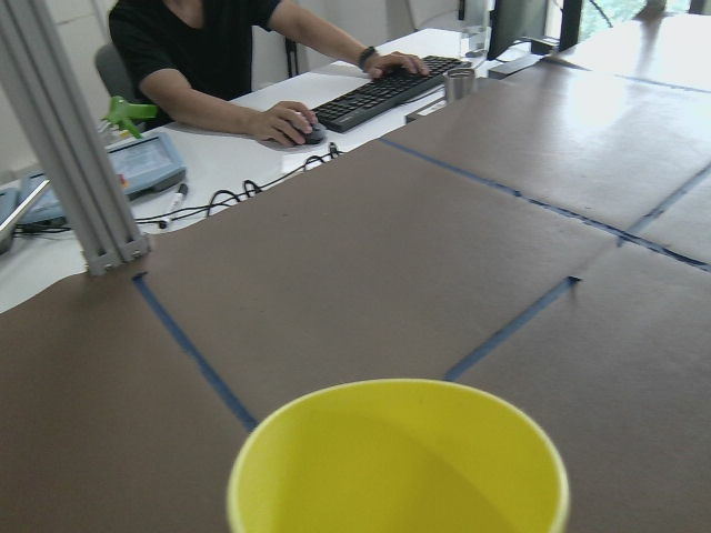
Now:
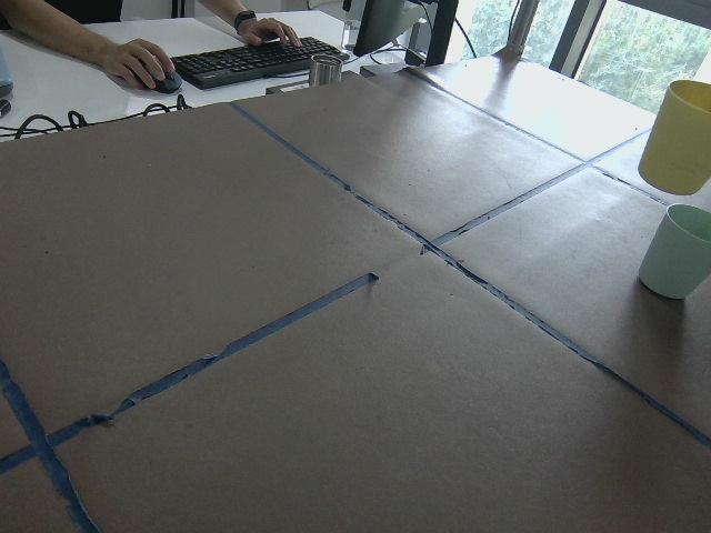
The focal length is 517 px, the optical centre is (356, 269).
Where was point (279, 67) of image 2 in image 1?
[407, 92]
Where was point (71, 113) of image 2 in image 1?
[246, 182]
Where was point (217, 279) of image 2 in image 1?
[416, 308]
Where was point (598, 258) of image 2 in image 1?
out of view
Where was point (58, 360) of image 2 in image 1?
hidden
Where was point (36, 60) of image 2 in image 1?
[201, 143]
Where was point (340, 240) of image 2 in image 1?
[526, 248]
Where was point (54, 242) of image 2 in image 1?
[267, 299]
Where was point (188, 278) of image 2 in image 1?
[389, 312]
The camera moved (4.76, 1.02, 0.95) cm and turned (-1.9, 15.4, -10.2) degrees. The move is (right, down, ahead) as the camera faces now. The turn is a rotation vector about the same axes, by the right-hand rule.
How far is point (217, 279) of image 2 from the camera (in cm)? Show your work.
Same point in image 1: (416, 308)
Lens distortion: small
Corrected for the turn = (416, 308) rotated by (1.9, -15.4, 10.2) degrees = (270, 289)
Parallax in x = 270 - 217 = 53 px
Pixels from centre = 270 - 356 = -86 px
Depth = (focal length × move right - pixels from centre × move ahead) / parallax = (517 × 4.76 - (-86) × 0.95) / 53 = (2460.92 - (-81.7)) / 53 = 2542.62 / 53 = 48.0 cm
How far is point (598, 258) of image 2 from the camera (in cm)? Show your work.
Same point in image 1: out of view, so can't triangulate
Depth by eye ≈ 60.4 cm
